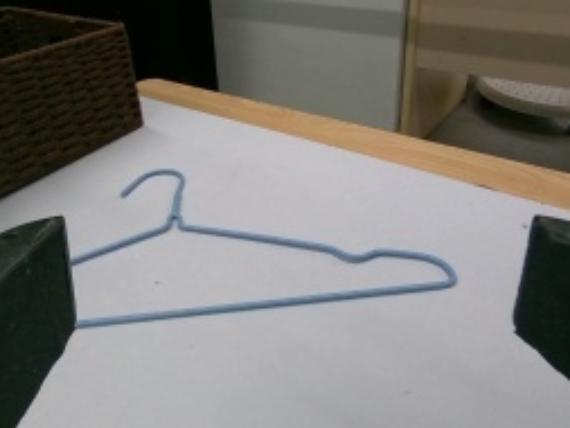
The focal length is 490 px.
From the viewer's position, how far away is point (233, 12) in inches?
68.25

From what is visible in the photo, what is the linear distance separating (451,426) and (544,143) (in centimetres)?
167.6

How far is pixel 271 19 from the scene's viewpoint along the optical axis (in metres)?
1.66

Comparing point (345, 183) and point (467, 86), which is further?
point (467, 86)

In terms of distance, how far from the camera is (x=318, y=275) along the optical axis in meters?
0.35

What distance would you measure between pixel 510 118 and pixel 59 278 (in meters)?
2.00

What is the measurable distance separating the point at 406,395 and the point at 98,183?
13.66 inches

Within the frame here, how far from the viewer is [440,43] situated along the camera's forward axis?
1427 millimetres

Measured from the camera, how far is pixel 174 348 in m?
0.30

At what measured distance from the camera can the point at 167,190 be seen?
0.46 metres

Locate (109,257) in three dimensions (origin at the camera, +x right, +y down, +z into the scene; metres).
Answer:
(-0.139, 0.035, 0.377)

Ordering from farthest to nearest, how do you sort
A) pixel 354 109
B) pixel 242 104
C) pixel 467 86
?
1. pixel 467 86
2. pixel 354 109
3. pixel 242 104

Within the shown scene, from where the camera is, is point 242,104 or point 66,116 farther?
point 242,104

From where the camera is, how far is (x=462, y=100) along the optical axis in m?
2.01

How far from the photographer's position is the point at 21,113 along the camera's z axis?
44.5 cm

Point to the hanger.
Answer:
(257, 237)

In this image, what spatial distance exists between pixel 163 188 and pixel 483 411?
0.32 m

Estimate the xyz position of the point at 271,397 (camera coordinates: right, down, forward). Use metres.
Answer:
(-0.008, 0.101, 0.272)
